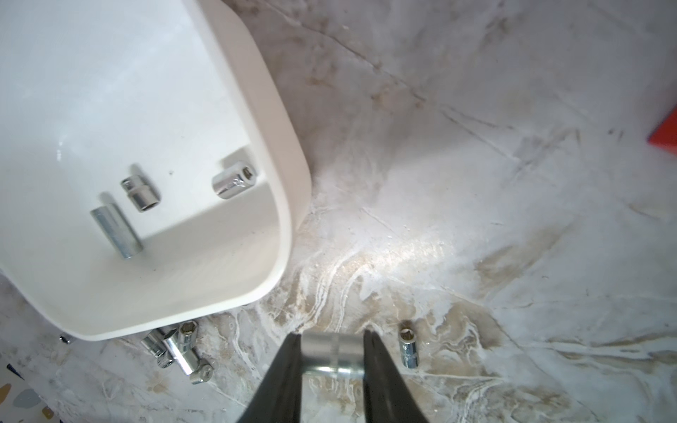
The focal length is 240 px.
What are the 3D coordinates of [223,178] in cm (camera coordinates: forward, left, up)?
(16.0, 7.4, 2.0)

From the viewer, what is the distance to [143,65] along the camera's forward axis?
159 mm

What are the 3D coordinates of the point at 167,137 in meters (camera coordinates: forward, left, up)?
(0.176, 0.123, 0.050)

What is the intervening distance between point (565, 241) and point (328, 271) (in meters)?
0.15

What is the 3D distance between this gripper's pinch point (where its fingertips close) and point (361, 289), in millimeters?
92

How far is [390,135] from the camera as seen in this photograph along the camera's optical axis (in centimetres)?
14.1

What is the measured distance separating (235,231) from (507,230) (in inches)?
7.46

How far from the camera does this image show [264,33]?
0.14 meters

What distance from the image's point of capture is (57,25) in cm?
12.0

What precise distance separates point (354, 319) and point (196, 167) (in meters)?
0.17

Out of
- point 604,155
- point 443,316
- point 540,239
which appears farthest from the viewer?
point 443,316

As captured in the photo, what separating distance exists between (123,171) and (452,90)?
0.25m

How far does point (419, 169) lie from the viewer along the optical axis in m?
0.14

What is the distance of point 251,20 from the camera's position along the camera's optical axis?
0.453 ft

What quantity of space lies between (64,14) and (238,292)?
0.507ft

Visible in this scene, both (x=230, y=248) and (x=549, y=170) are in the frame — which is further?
(x=230, y=248)

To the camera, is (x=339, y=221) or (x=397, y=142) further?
(x=339, y=221)

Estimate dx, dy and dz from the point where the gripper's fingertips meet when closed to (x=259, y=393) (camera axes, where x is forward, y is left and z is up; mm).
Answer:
(-31, 21, 4)

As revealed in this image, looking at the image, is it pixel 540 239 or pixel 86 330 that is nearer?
pixel 540 239

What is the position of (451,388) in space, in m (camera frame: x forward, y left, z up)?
(0.196, -0.097, -0.137)

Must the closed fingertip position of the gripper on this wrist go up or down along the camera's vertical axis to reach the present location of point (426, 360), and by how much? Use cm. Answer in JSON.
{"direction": "down", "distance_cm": 6.3}

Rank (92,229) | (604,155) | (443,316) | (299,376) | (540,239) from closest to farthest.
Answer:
(299,376), (604,155), (540,239), (443,316), (92,229)

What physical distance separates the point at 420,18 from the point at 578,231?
140 millimetres

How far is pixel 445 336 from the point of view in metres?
0.18

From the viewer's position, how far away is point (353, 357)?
0.09 metres

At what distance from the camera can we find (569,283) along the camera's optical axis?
0.14 meters

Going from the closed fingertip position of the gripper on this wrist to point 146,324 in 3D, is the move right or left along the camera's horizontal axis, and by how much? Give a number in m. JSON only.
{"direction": "left", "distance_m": 0.121}
